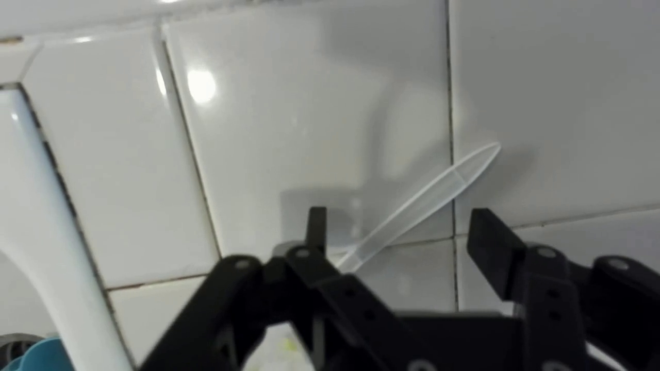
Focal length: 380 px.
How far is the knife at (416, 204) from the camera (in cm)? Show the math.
Real span ≈ 1.3 cm
Opposite edges: (411, 197), (427, 218)
Apparent span = √((427 − 411)² + (218 − 197)²) = 26 px
Depth = focal length × real span / apparent span = 380 × 1.3 / 26 = 19.0 cm
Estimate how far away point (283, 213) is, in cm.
17.1
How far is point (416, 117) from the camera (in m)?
0.160
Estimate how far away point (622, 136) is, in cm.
17.0
